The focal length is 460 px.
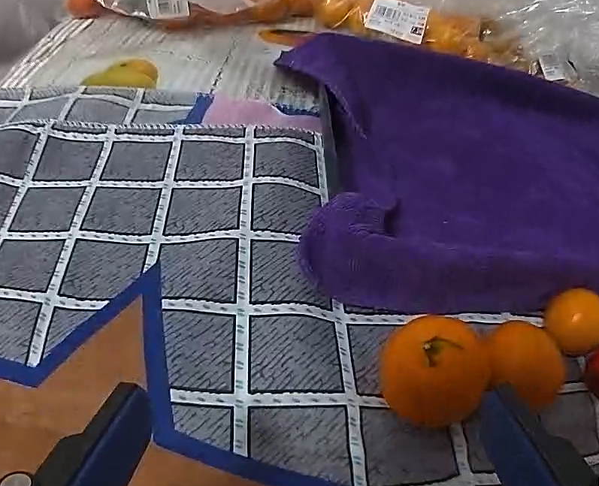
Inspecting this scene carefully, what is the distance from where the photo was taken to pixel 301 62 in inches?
11.05

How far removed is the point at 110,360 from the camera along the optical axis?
16.5cm

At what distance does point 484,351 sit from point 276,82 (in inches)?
9.52

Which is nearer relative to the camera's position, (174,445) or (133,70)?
(174,445)

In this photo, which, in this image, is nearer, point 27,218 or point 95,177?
point 27,218

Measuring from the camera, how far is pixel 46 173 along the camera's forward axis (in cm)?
23.2

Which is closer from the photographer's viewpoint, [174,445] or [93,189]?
[174,445]

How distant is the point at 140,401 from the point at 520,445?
0.09 metres

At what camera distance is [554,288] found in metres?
0.20

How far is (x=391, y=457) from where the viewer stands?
0.508ft

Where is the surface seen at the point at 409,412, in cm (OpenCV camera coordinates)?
(3.9, 6.1, 15.5)

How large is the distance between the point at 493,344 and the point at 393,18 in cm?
33.0

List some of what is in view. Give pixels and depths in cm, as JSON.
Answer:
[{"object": "checked blanket", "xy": [205, 222], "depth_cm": 21.8}]

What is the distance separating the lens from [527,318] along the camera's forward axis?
8.13 inches

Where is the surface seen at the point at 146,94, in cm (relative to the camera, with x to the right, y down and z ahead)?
(-10.2, -9.9, 28.5)

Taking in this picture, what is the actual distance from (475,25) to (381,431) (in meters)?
0.39

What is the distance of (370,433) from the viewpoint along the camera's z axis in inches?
6.33

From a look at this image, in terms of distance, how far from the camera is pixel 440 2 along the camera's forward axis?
0.39 m
